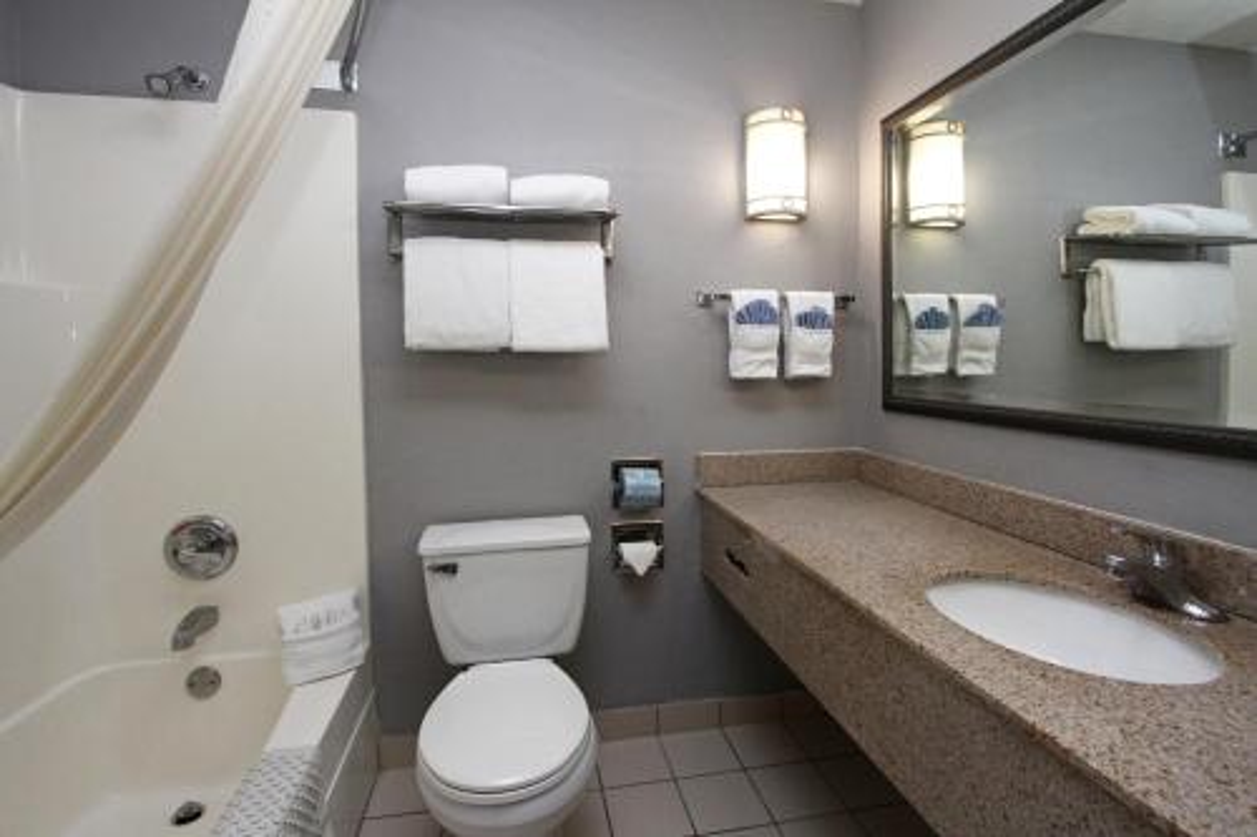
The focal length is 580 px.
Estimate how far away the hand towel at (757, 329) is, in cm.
177.8
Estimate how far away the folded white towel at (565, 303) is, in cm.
161.1
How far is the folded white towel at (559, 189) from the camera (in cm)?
156.7
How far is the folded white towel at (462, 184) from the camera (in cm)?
153.6
